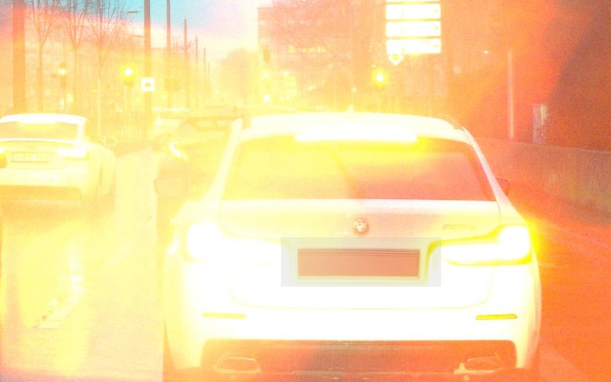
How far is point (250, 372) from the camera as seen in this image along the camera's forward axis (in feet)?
30.2

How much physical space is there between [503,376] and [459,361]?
0.22 metres

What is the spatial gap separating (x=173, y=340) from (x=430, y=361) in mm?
1149

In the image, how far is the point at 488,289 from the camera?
9.29 meters

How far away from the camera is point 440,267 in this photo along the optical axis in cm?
928

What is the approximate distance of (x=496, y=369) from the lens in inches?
364

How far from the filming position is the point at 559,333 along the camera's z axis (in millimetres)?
9368

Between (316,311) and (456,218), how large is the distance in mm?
751

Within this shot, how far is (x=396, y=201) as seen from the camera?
9.25 metres

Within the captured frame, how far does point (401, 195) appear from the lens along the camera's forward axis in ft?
30.4

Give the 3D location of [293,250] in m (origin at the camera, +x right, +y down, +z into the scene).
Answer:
(-0.05, 0.26, 9.23)

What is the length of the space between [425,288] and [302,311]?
56 cm

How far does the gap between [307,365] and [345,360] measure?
175mm

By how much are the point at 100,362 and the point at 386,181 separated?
59.0 inches

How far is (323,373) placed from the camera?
9.25 meters

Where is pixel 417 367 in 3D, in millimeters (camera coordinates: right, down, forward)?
(497, 781, 9243)

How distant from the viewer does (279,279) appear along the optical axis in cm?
924

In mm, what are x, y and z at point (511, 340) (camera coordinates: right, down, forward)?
(923, 666, 9300)
